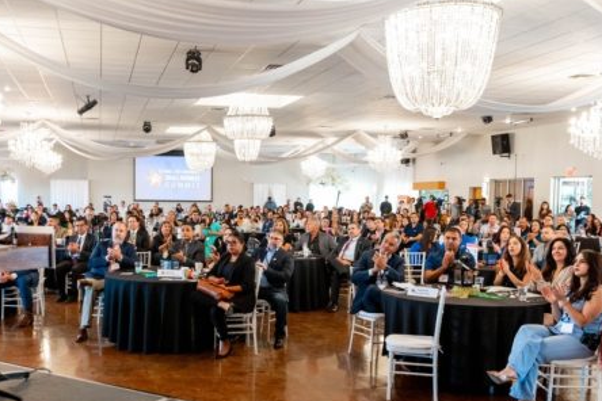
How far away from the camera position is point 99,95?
39.4 ft

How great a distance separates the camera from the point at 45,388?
4.00 meters

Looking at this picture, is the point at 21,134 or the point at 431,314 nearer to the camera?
the point at 431,314

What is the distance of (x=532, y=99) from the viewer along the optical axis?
1244cm

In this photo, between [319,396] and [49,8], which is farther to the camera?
[49,8]

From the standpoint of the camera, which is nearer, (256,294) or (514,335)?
(514,335)

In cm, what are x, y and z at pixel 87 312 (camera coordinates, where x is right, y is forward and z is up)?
(-221, 626, -116)

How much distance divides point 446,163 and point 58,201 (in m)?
14.2

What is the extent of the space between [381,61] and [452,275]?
2.25 metres

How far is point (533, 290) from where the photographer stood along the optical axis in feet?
18.2

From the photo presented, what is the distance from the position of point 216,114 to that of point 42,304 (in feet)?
26.0

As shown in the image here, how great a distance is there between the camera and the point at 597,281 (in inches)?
173

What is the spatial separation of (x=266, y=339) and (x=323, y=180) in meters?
20.3

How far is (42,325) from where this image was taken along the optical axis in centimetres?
689

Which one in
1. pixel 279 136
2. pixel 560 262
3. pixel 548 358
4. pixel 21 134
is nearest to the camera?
pixel 548 358

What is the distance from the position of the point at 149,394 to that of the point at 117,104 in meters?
10.0

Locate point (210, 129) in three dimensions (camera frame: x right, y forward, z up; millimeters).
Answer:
(-1877, 12955, 1458)

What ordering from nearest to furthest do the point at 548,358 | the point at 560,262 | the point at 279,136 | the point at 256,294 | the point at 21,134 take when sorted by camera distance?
the point at 548,358
the point at 560,262
the point at 256,294
the point at 21,134
the point at 279,136

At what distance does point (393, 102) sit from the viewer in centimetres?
1280

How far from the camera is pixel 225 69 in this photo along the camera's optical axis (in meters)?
9.36

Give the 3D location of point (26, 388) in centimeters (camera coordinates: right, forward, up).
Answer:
(-185, 399, -126)

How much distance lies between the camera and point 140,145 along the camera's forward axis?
2191 centimetres

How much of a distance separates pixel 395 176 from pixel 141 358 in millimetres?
20874
